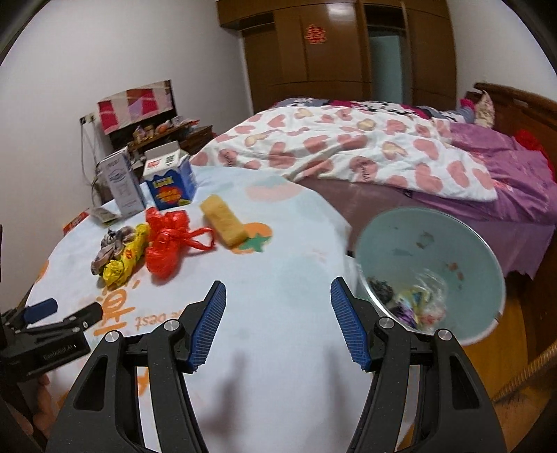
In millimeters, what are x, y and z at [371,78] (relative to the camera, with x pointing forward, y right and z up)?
(2208, 1323, 2069)

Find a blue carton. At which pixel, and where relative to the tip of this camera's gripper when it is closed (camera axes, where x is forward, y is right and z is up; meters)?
(171, 181), offset (0.207, -0.182, 0.118)

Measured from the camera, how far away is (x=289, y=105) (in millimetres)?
1542

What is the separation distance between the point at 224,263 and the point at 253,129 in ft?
3.227

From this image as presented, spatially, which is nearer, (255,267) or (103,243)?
(255,267)

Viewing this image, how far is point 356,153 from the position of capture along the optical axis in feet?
2.291

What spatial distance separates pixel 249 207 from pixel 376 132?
702 mm

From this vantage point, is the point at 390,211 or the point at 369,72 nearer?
the point at 390,211

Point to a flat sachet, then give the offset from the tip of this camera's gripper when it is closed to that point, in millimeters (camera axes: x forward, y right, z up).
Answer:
(104, 214), offset (224, -366, 66)

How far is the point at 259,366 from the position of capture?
135 millimetres

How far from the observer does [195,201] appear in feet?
1.187

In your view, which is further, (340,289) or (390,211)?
(390,211)

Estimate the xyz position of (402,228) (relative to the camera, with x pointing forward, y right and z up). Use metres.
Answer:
(0.301, 0.202, 0.000)

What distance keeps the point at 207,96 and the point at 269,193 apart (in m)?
3.195

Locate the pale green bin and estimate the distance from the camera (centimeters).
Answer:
[453, 244], 25.8 centimeters

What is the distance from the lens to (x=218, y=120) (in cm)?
306.7

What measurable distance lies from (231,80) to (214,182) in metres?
3.728

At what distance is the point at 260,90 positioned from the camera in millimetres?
3493

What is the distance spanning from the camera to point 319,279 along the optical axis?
19.3 cm

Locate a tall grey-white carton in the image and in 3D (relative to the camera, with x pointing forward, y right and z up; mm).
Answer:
(122,185), at (332, -295, 84)

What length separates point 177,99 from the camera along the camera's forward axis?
217.3cm
